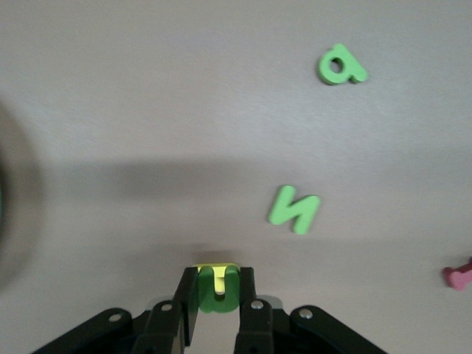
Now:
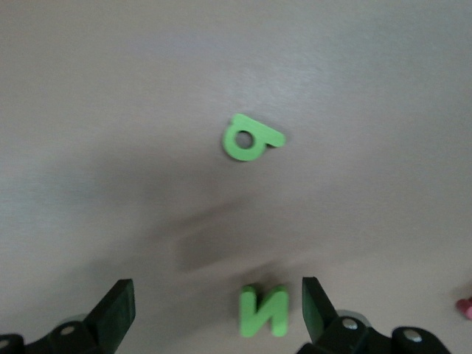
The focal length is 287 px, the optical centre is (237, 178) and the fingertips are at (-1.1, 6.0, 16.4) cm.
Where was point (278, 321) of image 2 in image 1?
[303, 221]
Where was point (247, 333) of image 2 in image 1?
[275, 221]
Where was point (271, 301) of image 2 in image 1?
[305, 201]
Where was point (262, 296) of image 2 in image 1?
[298, 196]
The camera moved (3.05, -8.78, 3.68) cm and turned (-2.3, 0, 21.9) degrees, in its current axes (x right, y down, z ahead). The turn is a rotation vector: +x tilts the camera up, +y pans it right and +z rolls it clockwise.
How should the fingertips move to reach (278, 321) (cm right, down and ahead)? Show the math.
Same point in image 1: (303, 221)
Lens distortion: small
Corrected for the turn = (303, 221) rotated by (2.3, 0, -21.9) degrees = (312, 182)
Shift in y = 182 − 321 = -139 px
Pixels from centre = 182 − 178 = 4 px
Depth = (focal length × move down − pixels from centre × move ahead) ÷ shift = (287 × (-8.78) − 4 × 3.68) ÷ (-139) = (-2519.86 − 14.72) ÷ (-139) = -2534.58 ÷ (-139) = 18.2 cm
Right of the camera = (x − centre x) × depth ÷ focal length = (278 − 237) × 18.2 ÷ 287 = 2.6 cm
Down from the camera = (y − centre y) × depth ÷ focal length = (321 − 178) × 18.2 ÷ 287 = 9.1 cm
Offset = (right, down, depth) − fingertips = (2.6, 9.1, 18.2) − (-1.1, 6.0, 16.4) = (3.7, 3.1, 1.8) cm
Is that point where the fingertips would close? no
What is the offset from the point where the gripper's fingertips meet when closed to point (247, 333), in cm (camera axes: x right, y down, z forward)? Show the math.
Same point in image 1: (275, 221)
Lens distortion: small
Corrected for the turn = (275, 221) rotated by (2.3, 0, -21.9) degrees = (286, 192)
Shift in y = 192 − 333 = -141 px
Pixels from centre = 192 − 178 = 14 px
Depth = (focal length × move down − pixels from centre × move ahead) ÷ shift = (287 × (-8.78) − 14 × 3.68) ÷ (-141) = (-2519.86 − 51.52) ÷ (-141) = -2571.38 ÷ (-141) = 18.2 cm
Right of the camera ≈ 0.6 cm
Down from the camera ≈ 10.0 cm
Offset = (right, down, depth) − fingertips = (0.6, 10.0, 18.2) − (-1.1, 6.0, 16.4) = (1.7, 4.0, 1.8) cm
Is that point where the fingertips would close? no
